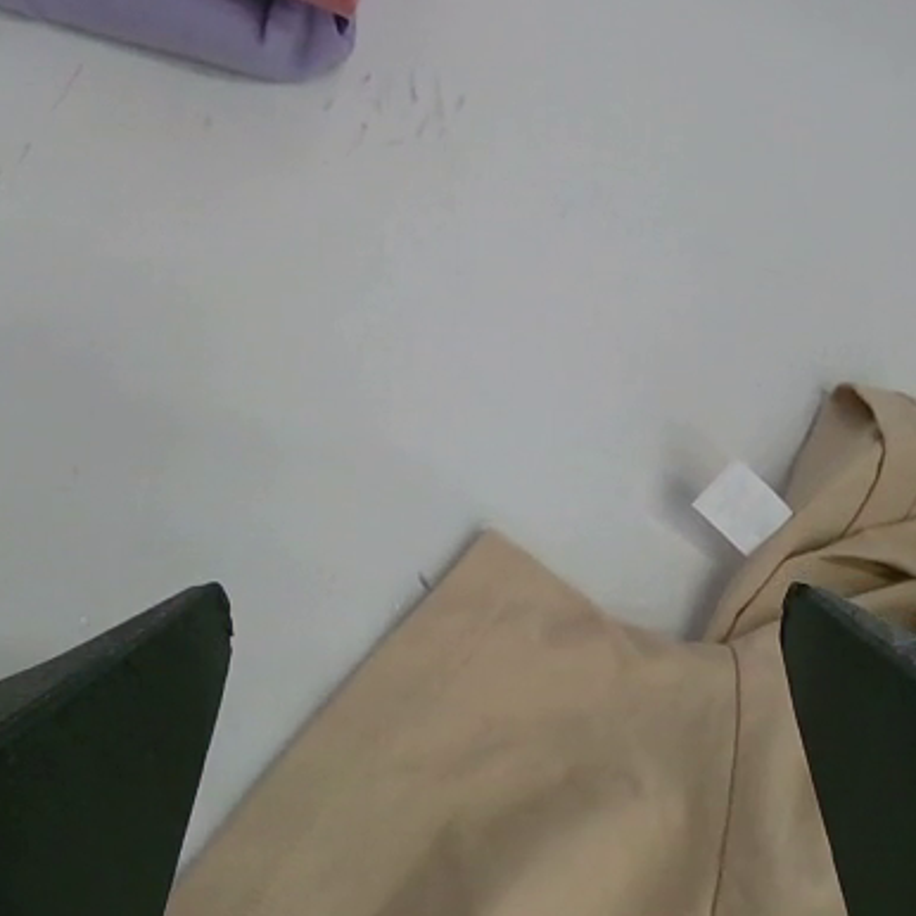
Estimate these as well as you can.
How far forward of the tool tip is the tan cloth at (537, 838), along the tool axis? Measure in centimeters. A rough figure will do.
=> 2 centimeters
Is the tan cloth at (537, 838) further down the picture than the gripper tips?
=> yes
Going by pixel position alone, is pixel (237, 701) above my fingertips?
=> no
